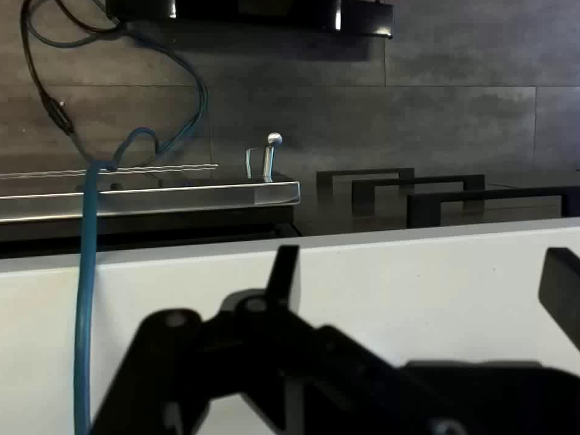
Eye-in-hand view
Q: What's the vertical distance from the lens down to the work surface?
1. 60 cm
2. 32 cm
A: 2
